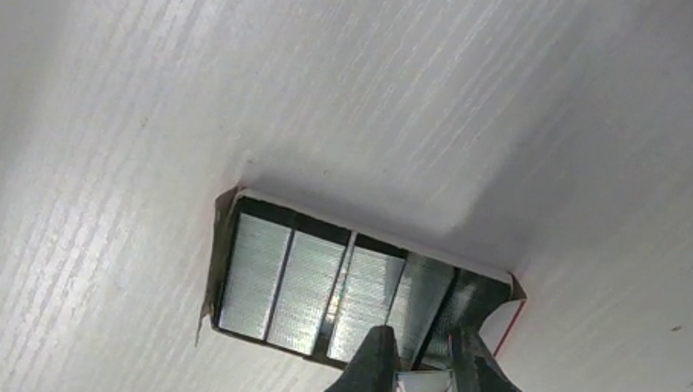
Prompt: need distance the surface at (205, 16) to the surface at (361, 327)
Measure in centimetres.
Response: About 7.8 cm apart.

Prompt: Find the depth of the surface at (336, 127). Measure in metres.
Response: It's about 0.145 m away.

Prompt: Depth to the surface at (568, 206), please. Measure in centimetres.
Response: It's about 14.4 cm away.

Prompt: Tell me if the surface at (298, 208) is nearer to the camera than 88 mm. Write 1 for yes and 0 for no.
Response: 0

